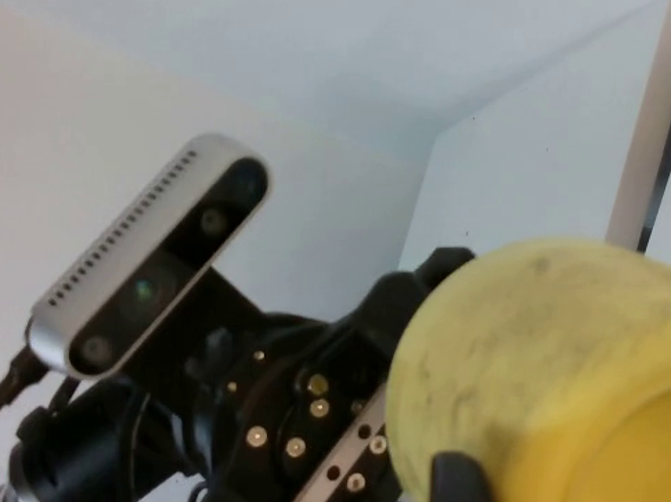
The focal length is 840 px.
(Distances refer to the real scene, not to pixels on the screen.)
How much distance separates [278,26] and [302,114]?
303 mm

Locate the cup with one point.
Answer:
(577, 342)

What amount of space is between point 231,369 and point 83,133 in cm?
113.9

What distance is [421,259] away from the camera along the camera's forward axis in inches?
46.95

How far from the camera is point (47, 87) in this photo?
1.309 m

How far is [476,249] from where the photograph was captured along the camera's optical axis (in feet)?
3.290

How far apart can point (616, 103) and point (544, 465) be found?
0.742 metres

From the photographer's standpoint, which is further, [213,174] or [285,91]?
[285,91]

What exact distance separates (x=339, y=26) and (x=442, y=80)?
0.156 metres

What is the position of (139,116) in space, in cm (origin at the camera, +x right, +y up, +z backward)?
(-30.8, 21.0, -134.9)

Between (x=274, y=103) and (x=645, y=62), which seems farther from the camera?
(x=274, y=103)

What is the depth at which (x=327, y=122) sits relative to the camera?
4.575ft

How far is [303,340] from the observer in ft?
0.907

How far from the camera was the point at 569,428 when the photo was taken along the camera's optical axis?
10.1cm

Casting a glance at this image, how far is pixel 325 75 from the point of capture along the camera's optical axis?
1.208m

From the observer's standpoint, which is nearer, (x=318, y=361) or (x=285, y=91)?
(x=318, y=361)

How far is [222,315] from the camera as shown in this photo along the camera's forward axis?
30.0 centimetres

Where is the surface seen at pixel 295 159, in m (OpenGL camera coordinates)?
(-0.067, 0.154, -1.427)
